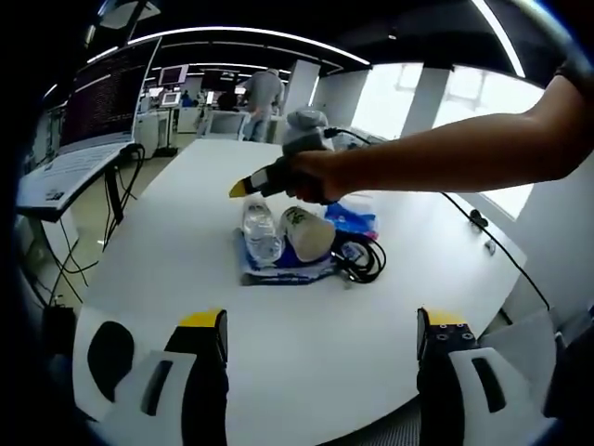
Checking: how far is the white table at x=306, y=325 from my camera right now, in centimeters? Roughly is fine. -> 23 cm.
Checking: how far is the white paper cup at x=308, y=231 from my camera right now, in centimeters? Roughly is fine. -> 28 cm.
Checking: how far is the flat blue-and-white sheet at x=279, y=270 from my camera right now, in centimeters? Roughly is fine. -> 29 cm.
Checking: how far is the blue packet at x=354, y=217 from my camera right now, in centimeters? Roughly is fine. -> 45 cm.
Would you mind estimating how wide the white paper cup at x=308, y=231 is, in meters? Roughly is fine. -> 0.07 m.
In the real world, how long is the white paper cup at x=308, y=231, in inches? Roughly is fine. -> 4 in.
